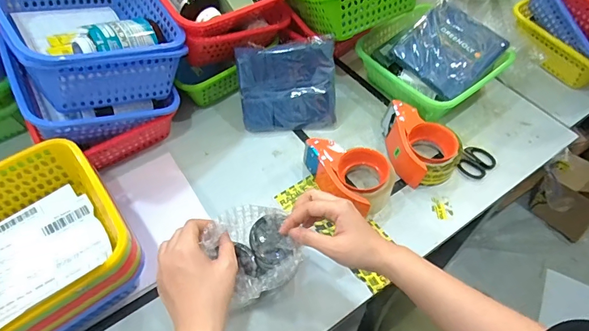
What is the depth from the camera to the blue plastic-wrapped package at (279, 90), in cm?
70.0
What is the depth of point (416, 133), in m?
0.633
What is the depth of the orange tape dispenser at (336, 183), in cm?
62.8
